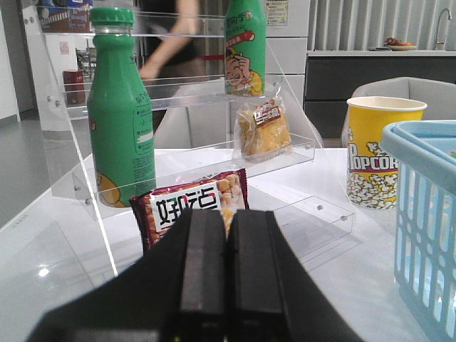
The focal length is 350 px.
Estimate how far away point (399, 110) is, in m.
0.525
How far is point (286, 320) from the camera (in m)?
0.067
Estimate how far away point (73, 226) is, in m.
0.547
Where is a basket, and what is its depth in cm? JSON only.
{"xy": [422, 145], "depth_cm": 30.6}
